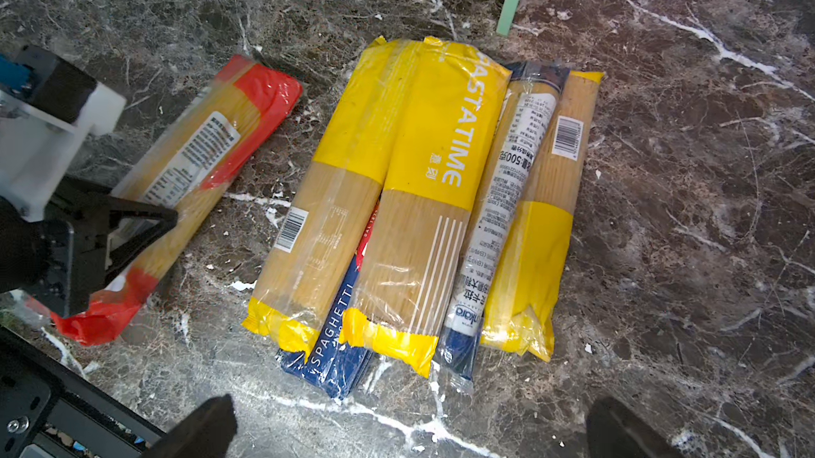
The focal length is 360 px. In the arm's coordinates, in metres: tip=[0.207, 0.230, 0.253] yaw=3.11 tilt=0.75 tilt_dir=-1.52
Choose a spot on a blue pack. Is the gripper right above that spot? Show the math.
Blue pack: pixel (339, 350)
Where the gripper would land: (423, 355)
Error right in the picture ≈ -0.072 m
Error up in the picture ≈ 0.002 m
Picture right, in the arm's axes = (cos(yaw), sin(yaw)) = (cos(3.11), sin(3.11)) = (-1.000, 0.032)
Picture up, in the arm's axes = (-sin(yaw), cos(yaw)) = (-0.032, -1.000)
Move = error right · picture right + error up · picture up = -0.072 · (-1.000, 0.032) + 0.002 · (-0.032, -1.000) = (0.072, -0.004) m
Goal = tip + move = (0.207, 0.230) + (0.072, -0.004) = (0.279, 0.226) m
Length of the move = √(0.072² + (-0.004)²) = 0.072 m
Lined up (within 0.02 m)? 0.072 ≥ 0.02, so no
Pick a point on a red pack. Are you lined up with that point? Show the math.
Red pack: pixel (212, 143)
Where the gripper would land: (423, 355)
Error right in the picture ≈ -0.192 m
Error up in the picture ≈ 0.172 m
Picture right, in the arm's axes = (cos(yaw), sin(yaw)) = (cos(3.11), sin(3.11)) = (-1.000, 0.032)
Picture up, in the arm's axes = (-sin(yaw), cos(yaw)) = (-0.032, -1.000)
Move = error right · picture right + error up · picture up = -0.192 · (-1.000, 0.032) + 0.172 · (-0.032, -1.000) = (0.186, -0.178) m
Goal = tip + move = (0.207, 0.230) + (0.186, -0.178) = (0.393, 0.052) m
Length of the move = √(0.186² + (-0.178)²) = 0.257 m
Lined up (within 0.02 m)? 0.257 ≥ 0.02, so no
